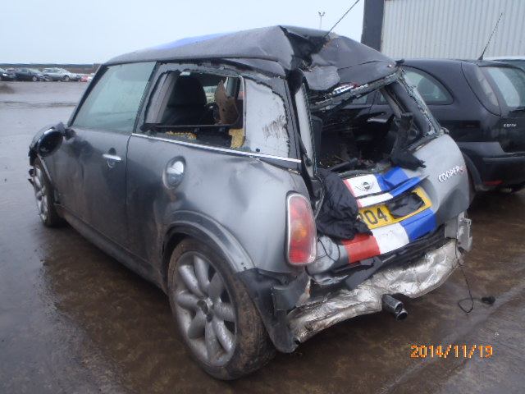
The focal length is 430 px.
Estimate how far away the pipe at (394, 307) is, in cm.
188.5
